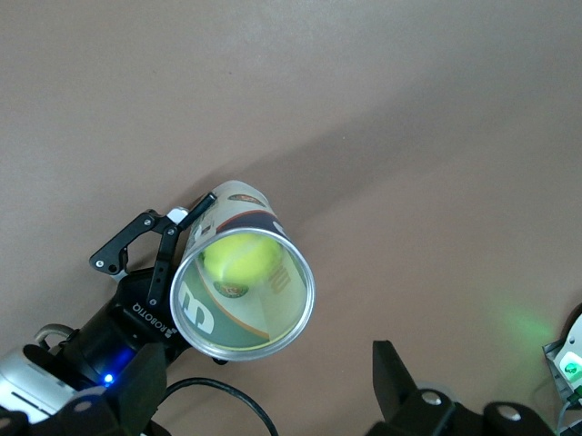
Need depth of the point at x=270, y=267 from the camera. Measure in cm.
Maybe 25.3 cm.
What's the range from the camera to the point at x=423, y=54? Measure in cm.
Looks like 37.4 cm.
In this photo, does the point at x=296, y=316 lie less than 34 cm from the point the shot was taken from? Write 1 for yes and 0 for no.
1
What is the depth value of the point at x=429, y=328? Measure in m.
Depth: 0.485 m.
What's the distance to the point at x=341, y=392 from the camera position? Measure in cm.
Somewhere near 48.6 cm.
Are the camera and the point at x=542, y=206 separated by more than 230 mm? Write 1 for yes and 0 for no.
1
